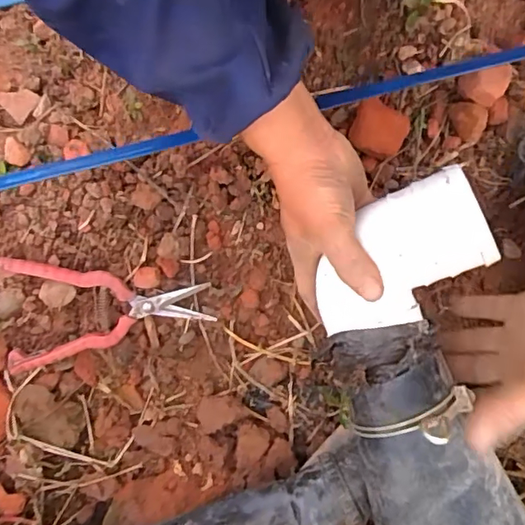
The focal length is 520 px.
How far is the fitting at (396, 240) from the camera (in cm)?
38.2
